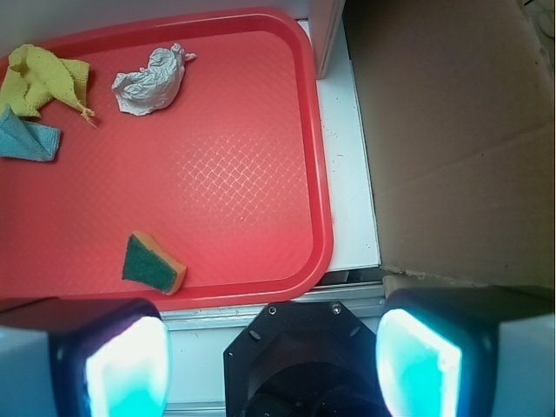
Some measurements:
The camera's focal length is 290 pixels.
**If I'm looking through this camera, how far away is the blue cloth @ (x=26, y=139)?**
0.271 m

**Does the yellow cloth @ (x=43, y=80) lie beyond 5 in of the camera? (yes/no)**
yes

